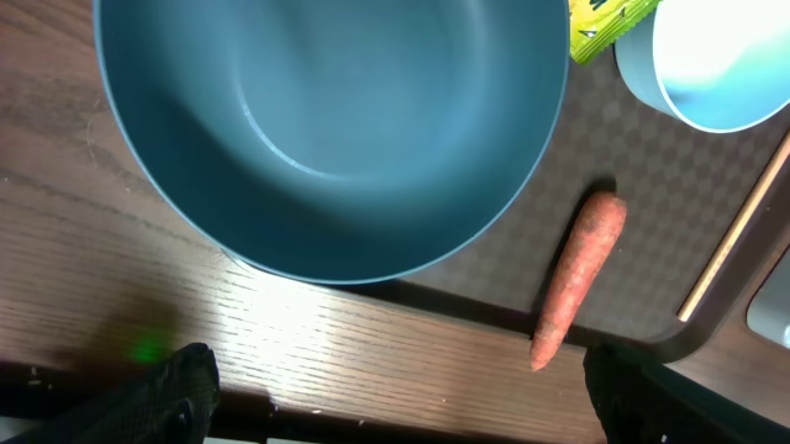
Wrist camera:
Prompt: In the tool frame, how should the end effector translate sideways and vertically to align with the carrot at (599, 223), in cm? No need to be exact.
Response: 13 to the right; 4 down

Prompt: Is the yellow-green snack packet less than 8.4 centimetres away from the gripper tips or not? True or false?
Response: false

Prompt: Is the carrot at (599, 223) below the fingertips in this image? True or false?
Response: false

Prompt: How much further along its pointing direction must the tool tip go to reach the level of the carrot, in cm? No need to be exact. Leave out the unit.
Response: 16

